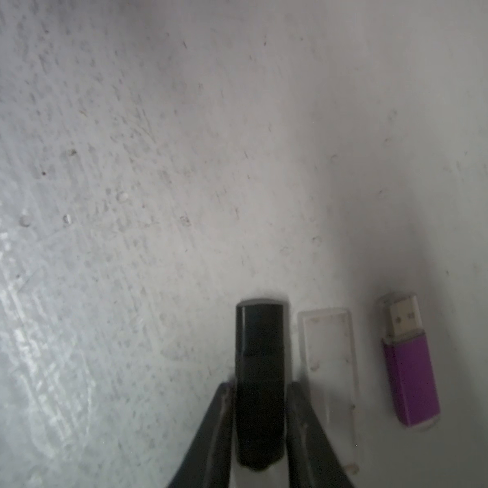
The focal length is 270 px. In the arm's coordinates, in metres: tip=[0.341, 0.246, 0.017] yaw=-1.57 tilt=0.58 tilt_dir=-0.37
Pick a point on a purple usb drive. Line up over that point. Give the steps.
Purple usb drive: pixel (411, 371)
Spot straight below the gripper: (261, 398)
Error right in the image ≈ 0.061 m
Error up in the image ≈ 0.005 m
Image right, in the arm's axes = (cos(yaw), sin(yaw)) = (cos(-1.57), sin(-1.57)) = (0.001, -1.000)
Image up, in the arm's axes = (-sin(yaw), cos(yaw)) = (1.000, 0.001)
Move = error right * image right + error up * image up = 0.061 * (0.001, -1.000) + 0.005 * (1.000, 0.001) = (0.005, -0.061) m
New position = tip + move = (0.341, 0.246) + (0.005, -0.061) = (0.346, 0.185) m
Length of the move = sqrt(0.005^2 + (-0.061)^2) = 0.061 m
Already lined up (within 0.02 m)? 0.061 >= 0.02, so no
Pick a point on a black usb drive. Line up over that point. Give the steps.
Black usb drive: pixel (259, 334)
Spot straight below the gripper: (261, 398)
Error right in the image ≈ -0.002 m
Error up in the image ≈ 0.021 m
Image right, in the arm's axes = (cos(yaw), sin(yaw)) = (cos(-1.57), sin(-1.57)) = (0.001, -1.000)
Image up, in the arm's axes = (-sin(yaw), cos(yaw)) = (1.000, 0.001)
Move = error right * image right + error up * image up = -0.002 * (0.001, -1.000) + 0.021 * (1.000, 0.001) = (0.021, 0.002) m
New position = tip + move = (0.341, 0.246) + (0.021, 0.002) = (0.362, 0.248) m
Length of the move = sqrt(0.021^2 + 0.002^2) = 0.021 m
Already lined up (within 0.02 m)? 0.021 >= 0.02, so no
